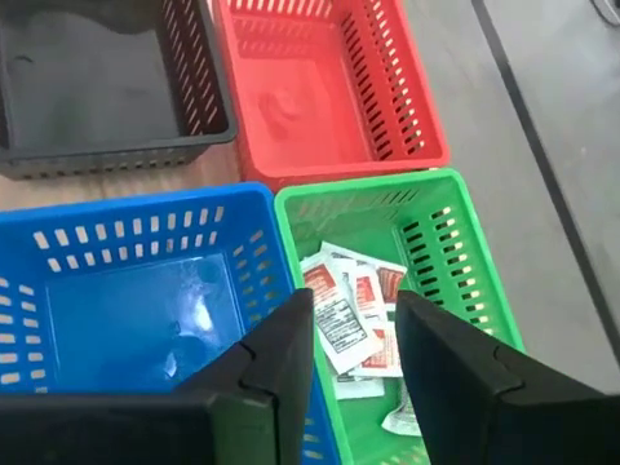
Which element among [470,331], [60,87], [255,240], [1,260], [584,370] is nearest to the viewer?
[470,331]

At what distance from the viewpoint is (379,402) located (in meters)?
0.232

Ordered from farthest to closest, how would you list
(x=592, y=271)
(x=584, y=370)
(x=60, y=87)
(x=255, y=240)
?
(x=592, y=271)
(x=584, y=370)
(x=60, y=87)
(x=255, y=240)

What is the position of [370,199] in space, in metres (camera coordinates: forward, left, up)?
(0.223, -0.032, 0.017)

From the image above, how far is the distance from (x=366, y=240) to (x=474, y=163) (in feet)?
4.586

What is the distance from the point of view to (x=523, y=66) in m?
1.794

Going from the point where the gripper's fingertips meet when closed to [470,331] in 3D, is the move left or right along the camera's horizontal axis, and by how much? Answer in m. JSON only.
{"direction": "right", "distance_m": 0.019}

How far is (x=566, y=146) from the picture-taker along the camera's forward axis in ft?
5.694

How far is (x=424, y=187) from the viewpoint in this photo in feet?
0.761

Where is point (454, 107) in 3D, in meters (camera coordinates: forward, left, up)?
(1.561, -0.539, 0.465)

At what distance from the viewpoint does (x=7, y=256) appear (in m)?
0.159

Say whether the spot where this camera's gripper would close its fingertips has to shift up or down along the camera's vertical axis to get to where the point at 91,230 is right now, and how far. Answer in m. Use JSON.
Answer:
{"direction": "up", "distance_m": 0.020}

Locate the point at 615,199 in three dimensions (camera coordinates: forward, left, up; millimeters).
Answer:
(1749, -1294, 139)

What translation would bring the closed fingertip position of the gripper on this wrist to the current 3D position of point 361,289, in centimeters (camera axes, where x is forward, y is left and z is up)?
(13.2, -1.8, -1.4)

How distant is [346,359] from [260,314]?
50 millimetres

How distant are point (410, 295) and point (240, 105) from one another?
13.2 centimetres

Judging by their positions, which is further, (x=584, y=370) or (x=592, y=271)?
(x=592, y=271)

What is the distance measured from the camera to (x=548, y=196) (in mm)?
1601

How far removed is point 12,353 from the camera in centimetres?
15.3

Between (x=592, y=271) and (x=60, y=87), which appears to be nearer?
(x=60, y=87)

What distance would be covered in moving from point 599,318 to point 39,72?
180.3 centimetres

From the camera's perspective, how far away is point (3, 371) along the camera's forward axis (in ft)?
0.467

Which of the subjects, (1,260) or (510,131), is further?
(510,131)

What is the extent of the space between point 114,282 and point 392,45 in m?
0.209

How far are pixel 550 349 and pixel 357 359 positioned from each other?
4.731 feet

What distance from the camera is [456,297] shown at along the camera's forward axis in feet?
0.786

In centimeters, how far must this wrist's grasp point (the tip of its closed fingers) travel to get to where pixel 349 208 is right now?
12.0
